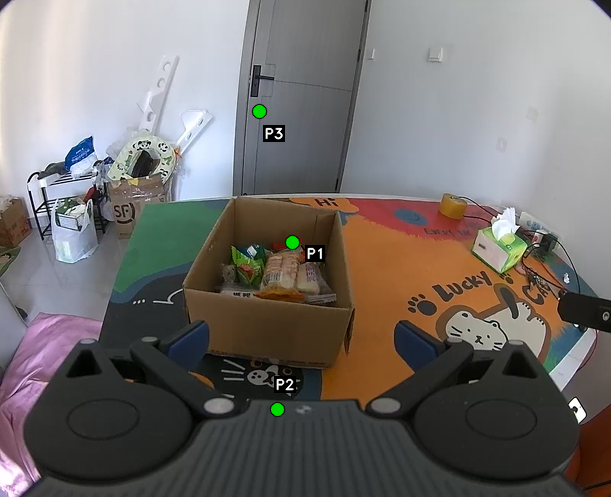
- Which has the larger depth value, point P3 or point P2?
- point P3
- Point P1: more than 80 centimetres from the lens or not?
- no
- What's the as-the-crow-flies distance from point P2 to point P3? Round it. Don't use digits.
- two hundred six centimetres
